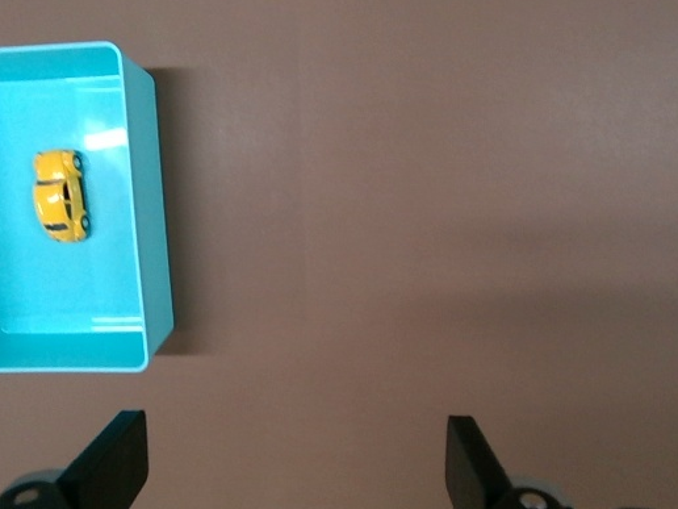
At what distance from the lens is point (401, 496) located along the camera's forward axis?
2.072 feet

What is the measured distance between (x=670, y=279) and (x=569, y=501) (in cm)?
29.3

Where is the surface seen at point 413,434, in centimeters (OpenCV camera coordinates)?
(9.0, 21.8, 61.8)

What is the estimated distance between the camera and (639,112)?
55.0 cm

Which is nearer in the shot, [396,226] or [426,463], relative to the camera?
[396,226]

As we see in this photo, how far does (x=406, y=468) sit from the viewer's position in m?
0.625

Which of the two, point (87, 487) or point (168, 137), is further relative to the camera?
point (168, 137)

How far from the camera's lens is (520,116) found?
555mm

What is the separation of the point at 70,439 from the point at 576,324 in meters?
0.634

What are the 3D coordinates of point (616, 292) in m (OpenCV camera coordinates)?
(0.316, 0.043, 0.582)

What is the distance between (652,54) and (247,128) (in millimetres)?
441

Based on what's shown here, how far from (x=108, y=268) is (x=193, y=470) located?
0.894 ft

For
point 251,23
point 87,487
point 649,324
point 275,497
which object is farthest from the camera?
point 275,497

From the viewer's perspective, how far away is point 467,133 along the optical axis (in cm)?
55.9

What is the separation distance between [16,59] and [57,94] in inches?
3.00

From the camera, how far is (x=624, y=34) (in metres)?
0.538

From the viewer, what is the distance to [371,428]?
618 millimetres

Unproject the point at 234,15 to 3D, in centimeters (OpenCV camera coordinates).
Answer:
(-11.4, -26.0, 54.7)

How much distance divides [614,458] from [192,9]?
0.712 meters

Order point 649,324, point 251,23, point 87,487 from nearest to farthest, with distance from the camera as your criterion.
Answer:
point 87,487, point 251,23, point 649,324

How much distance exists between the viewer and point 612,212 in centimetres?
56.8

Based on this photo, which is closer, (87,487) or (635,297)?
(87,487)

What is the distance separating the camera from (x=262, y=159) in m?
0.571
